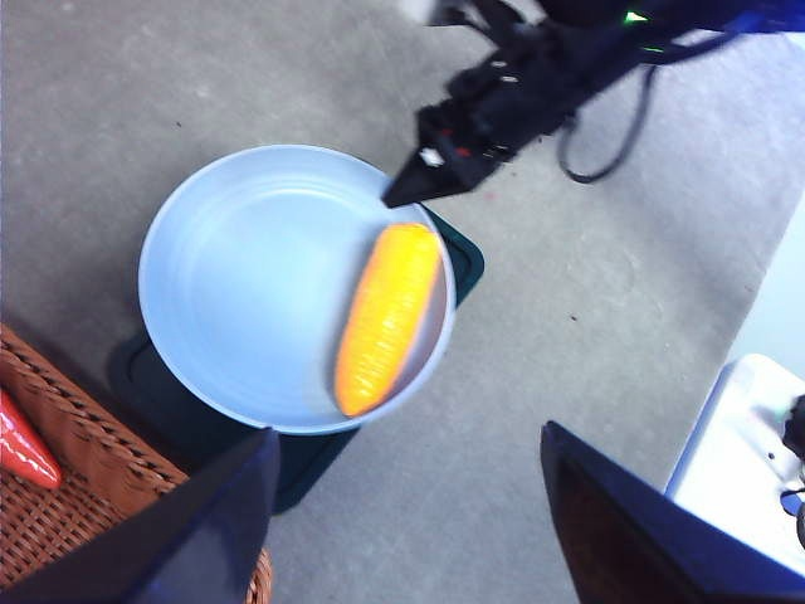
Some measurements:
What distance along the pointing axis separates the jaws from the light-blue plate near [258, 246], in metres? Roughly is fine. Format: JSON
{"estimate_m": 0.32}
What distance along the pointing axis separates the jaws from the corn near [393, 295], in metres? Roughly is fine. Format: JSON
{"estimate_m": 0.28}
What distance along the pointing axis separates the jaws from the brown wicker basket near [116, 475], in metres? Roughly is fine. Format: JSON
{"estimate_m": 0.18}
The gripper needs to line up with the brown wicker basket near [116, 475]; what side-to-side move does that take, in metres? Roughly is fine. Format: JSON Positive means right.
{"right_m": -0.17}
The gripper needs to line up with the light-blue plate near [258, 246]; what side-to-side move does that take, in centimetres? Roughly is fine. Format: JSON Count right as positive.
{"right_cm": -12}
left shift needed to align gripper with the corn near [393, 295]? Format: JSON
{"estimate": true}
